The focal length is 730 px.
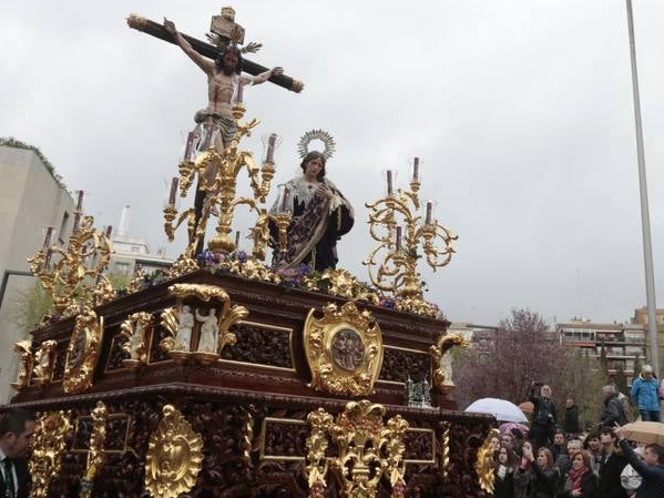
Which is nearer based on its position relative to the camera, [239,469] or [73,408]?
[239,469]

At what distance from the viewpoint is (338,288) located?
5.78 m

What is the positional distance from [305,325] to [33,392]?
154 inches

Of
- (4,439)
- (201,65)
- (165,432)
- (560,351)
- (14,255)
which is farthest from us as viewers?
(560,351)

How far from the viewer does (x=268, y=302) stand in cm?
533

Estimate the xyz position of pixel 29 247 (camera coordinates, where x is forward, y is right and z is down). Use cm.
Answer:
(3931, -1545, -17)

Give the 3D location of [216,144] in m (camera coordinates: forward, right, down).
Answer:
(6.37, -0.98, -0.91)

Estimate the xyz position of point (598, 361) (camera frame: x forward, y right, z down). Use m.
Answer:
(63.77, 23.90, 9.97)

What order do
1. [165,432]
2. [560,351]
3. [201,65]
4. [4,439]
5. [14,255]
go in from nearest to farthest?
[165,432]
[4,439]
[201,65]
[14,255]
[560,351]

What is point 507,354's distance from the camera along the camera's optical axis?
4483cm

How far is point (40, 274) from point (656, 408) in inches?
382

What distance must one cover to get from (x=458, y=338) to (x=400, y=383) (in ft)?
2.24

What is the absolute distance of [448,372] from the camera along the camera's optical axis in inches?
258

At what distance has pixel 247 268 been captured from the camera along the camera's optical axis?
527cm

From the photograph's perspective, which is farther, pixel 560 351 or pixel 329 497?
pixel 560 351

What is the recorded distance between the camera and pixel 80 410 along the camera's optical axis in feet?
18.9

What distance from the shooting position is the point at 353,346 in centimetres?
562

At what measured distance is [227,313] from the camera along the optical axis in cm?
498

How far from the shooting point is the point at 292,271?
565 centimetres

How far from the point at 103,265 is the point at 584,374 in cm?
4759

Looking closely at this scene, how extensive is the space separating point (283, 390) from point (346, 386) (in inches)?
20.1

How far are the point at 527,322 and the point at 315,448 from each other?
43783 mm
